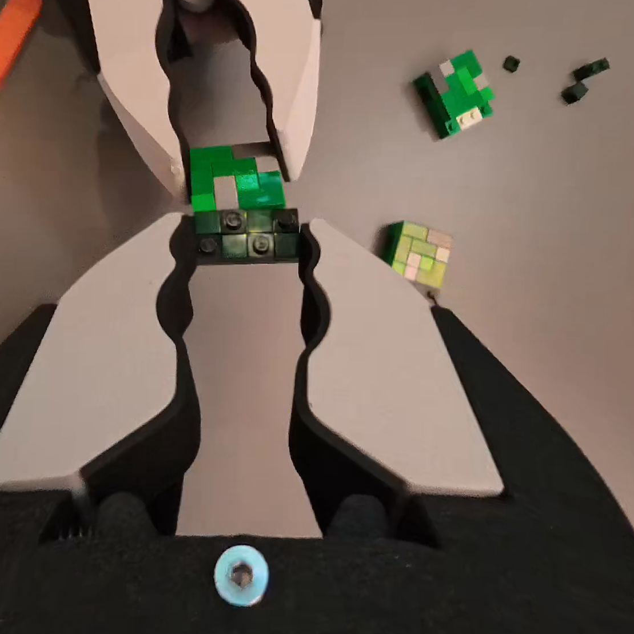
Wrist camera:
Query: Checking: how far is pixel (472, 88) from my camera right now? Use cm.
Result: Approximately 27.4 cm
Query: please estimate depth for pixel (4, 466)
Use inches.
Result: Approximately 2.4 in
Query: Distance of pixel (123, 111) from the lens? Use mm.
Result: Approximately 147 mm
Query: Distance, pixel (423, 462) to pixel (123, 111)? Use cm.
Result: Approximately 14.6 cm
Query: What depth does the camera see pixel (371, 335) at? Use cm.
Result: Approximately 9.0 cm
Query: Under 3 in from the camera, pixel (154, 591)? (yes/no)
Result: Yes
